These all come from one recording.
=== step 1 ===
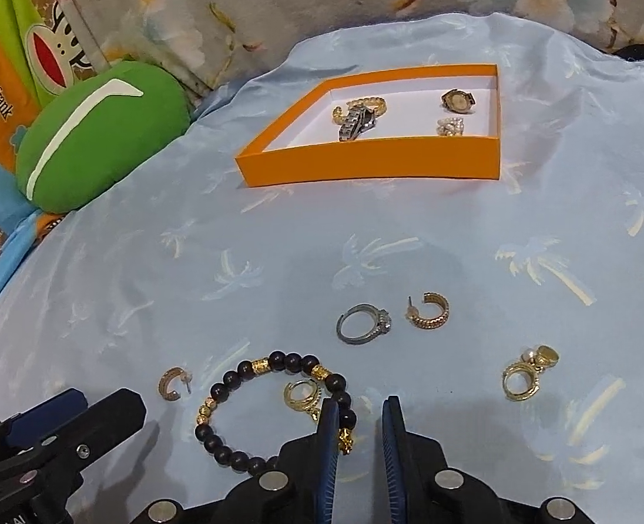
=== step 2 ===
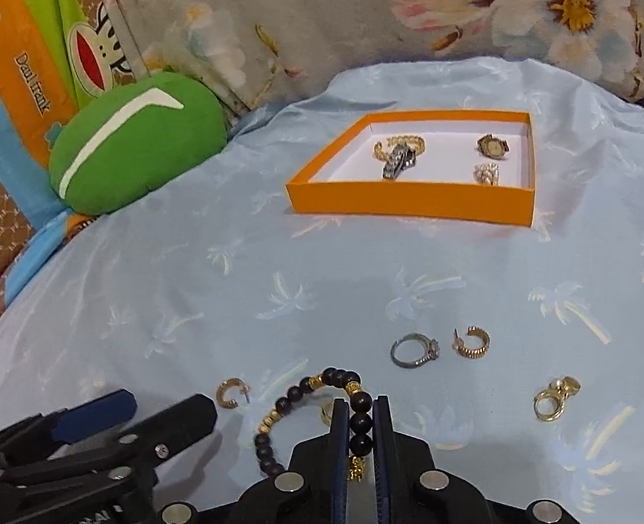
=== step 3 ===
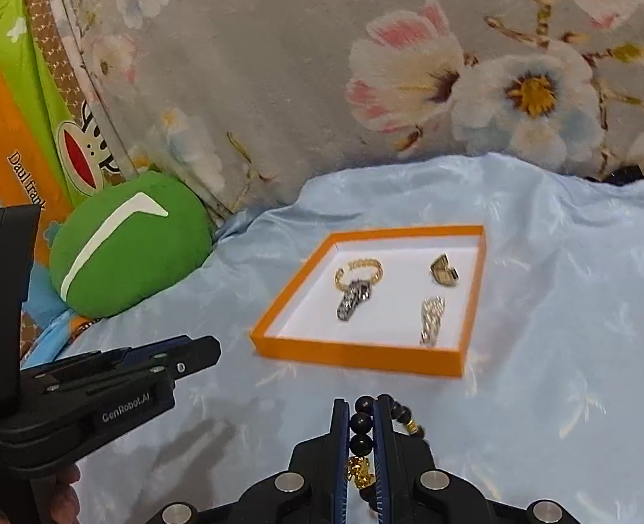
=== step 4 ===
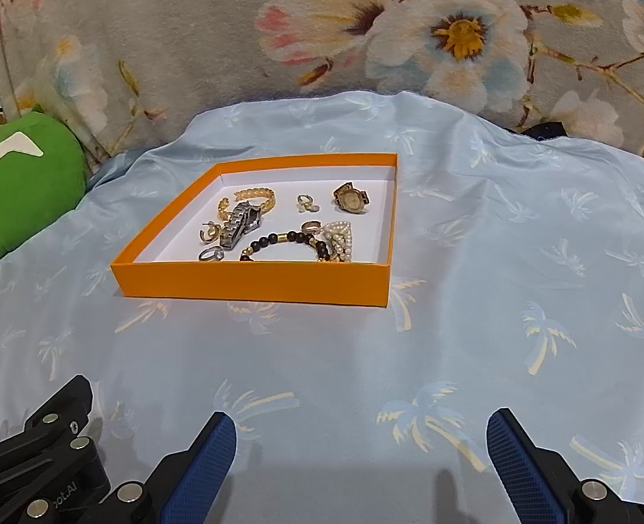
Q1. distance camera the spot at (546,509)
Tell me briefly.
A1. I'd say 5.3 cm.

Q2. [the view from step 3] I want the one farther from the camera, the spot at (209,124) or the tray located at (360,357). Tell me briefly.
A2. That's the spot at (209,124).

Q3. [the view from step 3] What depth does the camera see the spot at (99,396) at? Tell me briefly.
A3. Estimated at 11.3 cm.

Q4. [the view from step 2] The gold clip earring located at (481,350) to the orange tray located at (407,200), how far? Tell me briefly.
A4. ~14.3 cm

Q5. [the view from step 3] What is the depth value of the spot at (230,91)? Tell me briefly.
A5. Close to 54.4 cm.

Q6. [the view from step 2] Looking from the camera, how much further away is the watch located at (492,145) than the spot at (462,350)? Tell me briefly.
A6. It's 16.0 cm farther away.

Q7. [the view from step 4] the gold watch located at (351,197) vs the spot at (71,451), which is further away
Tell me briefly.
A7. The farther one is the gold watch located at (351,197).

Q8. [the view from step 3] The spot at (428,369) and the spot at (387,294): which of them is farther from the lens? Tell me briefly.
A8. The spot at (387,294) is the more distant one.

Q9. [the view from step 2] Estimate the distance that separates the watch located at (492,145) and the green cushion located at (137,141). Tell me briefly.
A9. ~54.7 cm

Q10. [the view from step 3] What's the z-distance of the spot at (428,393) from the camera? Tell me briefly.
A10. About 25.7 cm.

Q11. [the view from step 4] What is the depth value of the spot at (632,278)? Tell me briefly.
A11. Close to 21.8 cm.

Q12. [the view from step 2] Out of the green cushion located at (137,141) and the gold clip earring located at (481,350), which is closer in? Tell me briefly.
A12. the gold clip earring

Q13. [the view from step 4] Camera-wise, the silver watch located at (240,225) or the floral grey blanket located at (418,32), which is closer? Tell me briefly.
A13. The silver watch, it seems.

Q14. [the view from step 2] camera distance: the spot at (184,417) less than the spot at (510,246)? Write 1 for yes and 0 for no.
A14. 1

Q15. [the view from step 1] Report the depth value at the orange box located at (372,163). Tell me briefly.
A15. 24.9 cm or so.

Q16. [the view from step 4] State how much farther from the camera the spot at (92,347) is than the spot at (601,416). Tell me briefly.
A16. By about 8.5 cm.

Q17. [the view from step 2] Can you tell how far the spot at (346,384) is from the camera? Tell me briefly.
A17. I'd estimate 14.9 cm.

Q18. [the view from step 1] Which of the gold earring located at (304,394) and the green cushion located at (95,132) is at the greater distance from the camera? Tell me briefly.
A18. I think the green cushion.

